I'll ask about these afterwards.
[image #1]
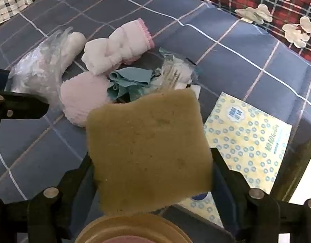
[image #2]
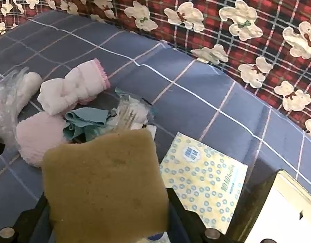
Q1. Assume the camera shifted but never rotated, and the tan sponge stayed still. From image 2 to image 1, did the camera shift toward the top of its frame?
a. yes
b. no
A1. b.

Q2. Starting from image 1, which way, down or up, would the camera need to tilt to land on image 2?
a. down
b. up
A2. b.

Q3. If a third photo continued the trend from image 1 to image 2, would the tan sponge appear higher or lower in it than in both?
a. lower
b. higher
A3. a.

